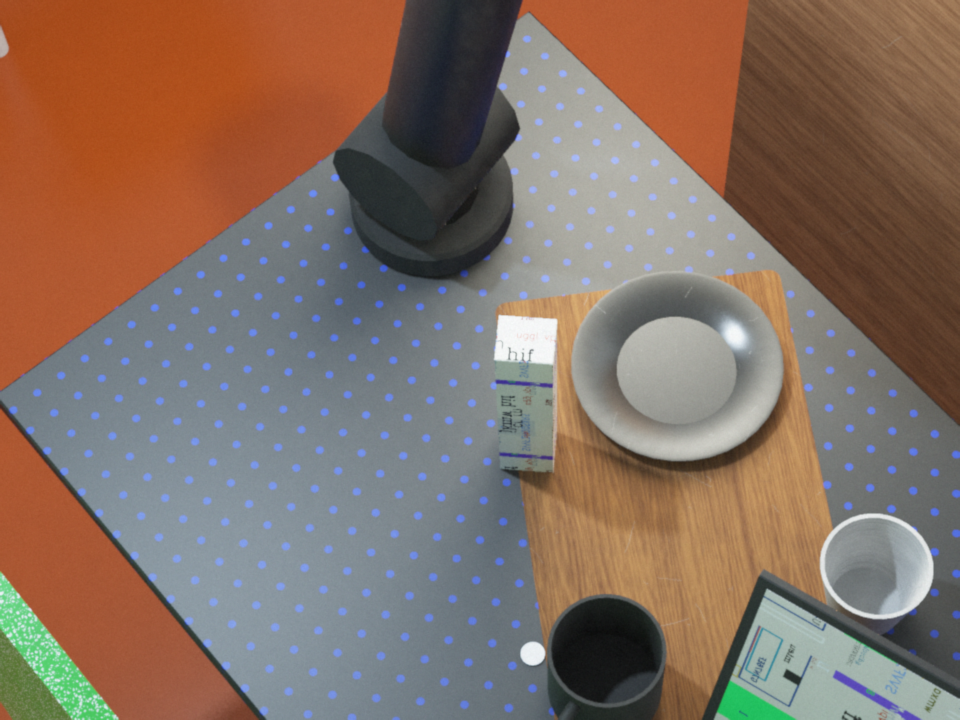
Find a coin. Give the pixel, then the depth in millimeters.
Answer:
[532,654], 1854 millimeters

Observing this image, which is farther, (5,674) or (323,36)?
(323,36)

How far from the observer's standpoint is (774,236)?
279.1 cm

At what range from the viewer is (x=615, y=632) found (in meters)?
1.850

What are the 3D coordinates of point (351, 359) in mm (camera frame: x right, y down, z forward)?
(-109, 0, 1977)

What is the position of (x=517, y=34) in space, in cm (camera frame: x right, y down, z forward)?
(3.4, -29.5, 211.9)

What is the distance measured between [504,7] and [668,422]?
0.436m

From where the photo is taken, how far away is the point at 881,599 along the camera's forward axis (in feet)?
6.113

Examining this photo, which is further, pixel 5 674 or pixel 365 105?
pixel 365 105

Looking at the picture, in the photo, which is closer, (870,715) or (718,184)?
(870,715)

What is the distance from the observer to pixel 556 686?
1.768m

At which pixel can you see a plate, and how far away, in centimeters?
(677, 366), 196.0 centimeters

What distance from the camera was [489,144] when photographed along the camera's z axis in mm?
1925

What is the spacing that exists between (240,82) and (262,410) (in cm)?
115.4

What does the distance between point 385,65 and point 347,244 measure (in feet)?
3.443

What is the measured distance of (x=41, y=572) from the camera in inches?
107.78

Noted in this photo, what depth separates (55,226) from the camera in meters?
2.945

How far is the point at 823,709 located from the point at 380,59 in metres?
1.540

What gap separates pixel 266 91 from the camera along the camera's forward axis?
3025 millimetres
